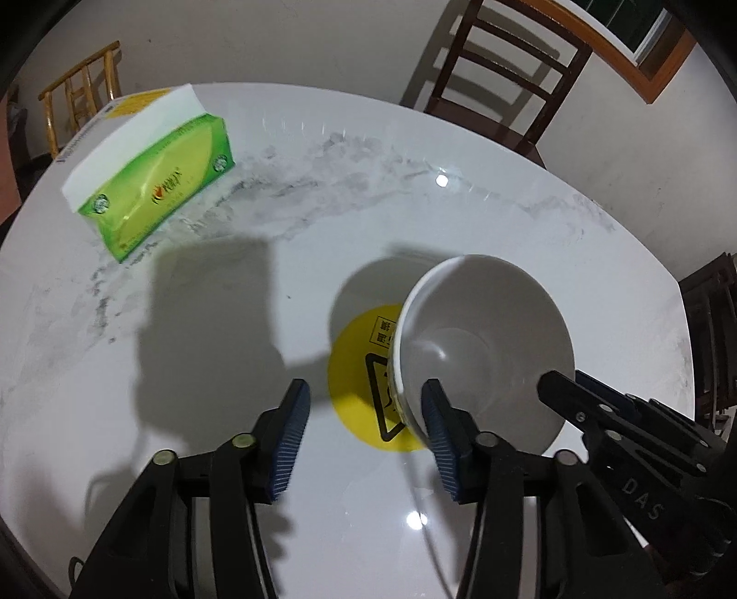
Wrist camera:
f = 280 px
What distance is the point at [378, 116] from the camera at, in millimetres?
275

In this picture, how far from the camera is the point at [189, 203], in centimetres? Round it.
19

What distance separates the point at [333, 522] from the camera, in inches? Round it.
5

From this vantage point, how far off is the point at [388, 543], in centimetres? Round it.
14

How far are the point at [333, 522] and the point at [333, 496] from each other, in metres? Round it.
0.02

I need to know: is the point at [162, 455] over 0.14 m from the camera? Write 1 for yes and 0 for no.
0

